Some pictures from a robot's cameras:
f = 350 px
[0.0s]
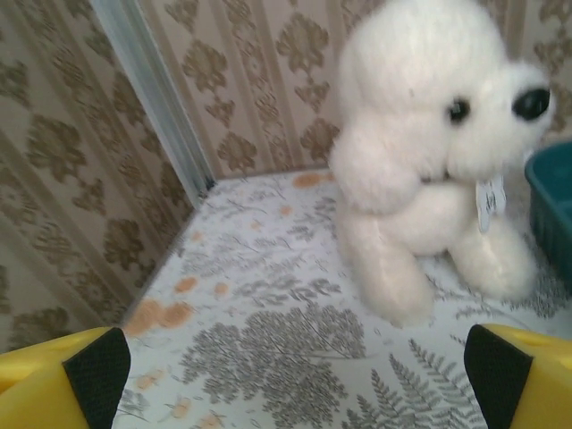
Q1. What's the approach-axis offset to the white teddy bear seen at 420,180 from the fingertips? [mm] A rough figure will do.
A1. 129 millimeters.

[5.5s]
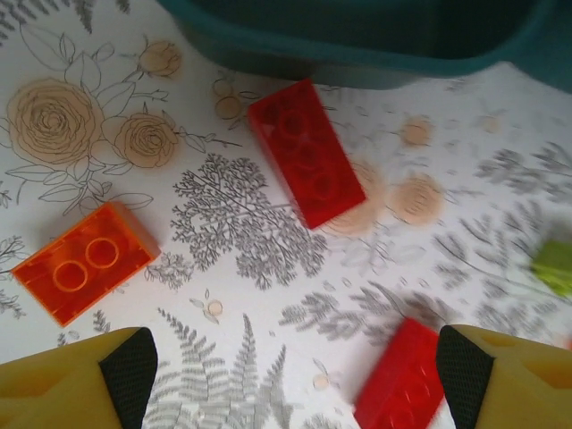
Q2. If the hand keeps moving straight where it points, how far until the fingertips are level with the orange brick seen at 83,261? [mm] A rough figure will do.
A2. 53 millimeters.

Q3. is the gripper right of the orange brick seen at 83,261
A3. Yes.

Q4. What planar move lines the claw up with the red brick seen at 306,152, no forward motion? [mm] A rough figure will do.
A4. Right: 6 millimeters, up: 27 millimeters.

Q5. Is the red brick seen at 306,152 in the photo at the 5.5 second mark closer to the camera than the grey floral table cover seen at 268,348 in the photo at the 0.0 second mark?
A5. Yes.

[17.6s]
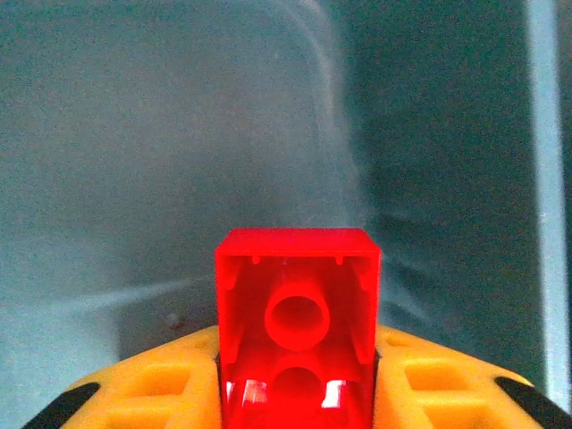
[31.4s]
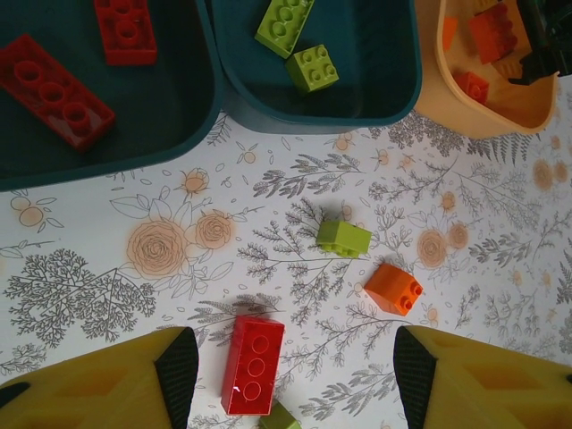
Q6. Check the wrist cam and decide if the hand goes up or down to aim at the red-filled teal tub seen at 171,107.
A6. Up.

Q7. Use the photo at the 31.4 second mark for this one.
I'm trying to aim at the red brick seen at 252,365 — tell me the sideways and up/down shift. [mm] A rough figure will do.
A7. Left: 28 millimeters, down: 129 millimeters.

